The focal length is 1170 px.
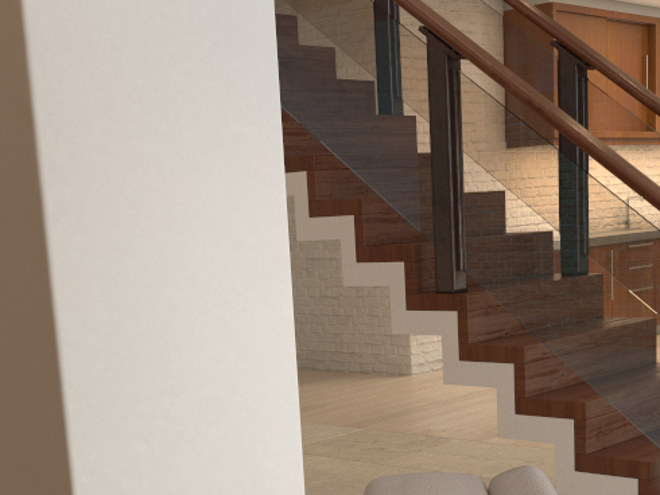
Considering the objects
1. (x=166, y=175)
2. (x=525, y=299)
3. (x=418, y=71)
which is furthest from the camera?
(x=418, y=71)

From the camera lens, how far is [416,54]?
15.2 feet

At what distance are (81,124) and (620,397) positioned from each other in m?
2.92

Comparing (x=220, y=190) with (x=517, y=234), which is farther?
(x=517, y=234)

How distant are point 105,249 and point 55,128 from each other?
0.17m

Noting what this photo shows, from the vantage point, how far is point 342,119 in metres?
4.90

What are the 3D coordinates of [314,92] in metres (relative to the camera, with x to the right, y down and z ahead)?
(-0.07, -0.62, 5.00)

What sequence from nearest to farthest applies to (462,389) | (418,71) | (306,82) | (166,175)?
(166,175) → (418,71) → (306,82) → (462,389)

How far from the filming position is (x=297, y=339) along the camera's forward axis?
381 inches

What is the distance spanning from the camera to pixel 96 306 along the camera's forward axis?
1.59 m

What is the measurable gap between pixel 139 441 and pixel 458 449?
15.0 feet

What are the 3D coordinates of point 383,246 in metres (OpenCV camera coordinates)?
(0.21, 0.00, 4.73)

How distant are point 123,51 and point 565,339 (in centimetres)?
289

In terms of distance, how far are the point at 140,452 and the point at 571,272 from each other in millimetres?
2815

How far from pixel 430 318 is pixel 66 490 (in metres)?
3.12

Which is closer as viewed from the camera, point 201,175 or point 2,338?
point 2,338

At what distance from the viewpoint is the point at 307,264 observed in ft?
31.3

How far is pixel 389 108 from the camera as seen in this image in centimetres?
474

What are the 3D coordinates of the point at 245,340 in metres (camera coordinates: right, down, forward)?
(-0.13, 0.14, 1.79)

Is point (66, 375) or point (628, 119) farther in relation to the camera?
point (628, 119)

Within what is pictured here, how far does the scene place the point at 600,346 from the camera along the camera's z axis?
4.14 metres

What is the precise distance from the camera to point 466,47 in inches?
174

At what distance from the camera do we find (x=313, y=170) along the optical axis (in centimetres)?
497
